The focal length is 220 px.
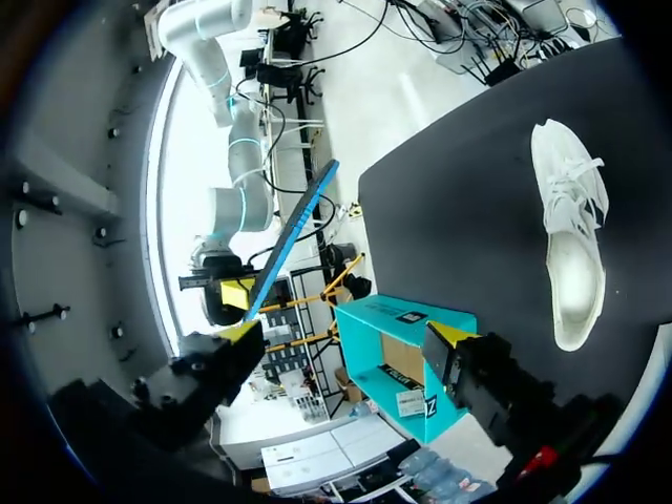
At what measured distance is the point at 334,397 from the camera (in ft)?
10.248

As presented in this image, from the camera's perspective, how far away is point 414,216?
1.680ft

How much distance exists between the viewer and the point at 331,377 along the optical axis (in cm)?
319.6

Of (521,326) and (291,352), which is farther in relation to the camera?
(291,352)

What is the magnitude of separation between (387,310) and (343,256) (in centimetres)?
191.9

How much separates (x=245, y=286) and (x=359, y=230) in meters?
2.157

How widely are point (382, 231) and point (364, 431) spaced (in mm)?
3075

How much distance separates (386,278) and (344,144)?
6.695 ft

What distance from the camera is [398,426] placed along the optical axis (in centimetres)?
213.3

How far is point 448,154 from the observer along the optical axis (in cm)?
37.7

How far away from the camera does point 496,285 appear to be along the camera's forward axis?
327mm

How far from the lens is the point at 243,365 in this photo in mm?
75

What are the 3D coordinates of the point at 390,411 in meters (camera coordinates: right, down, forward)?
(0.133, 0.444, 0.468)

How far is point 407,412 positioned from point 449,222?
48.8 cm

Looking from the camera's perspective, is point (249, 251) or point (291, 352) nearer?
point (291, 352)

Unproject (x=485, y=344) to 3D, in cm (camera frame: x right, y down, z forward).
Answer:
(5.5, 3.7, 6.5)

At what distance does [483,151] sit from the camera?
0.303m

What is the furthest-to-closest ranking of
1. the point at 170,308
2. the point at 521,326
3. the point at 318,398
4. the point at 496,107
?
the point at 318,398 > the point at 170,308 > the point at 521,326 > the point at 496,107

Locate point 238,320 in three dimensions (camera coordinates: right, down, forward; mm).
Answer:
(-160, 115, 307)

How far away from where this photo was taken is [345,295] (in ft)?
9.529

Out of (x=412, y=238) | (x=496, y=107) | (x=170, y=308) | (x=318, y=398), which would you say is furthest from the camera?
(x=318, y=398)

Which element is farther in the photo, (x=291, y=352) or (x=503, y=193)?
(x=291, y=352)

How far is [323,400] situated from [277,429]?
92.9 cm
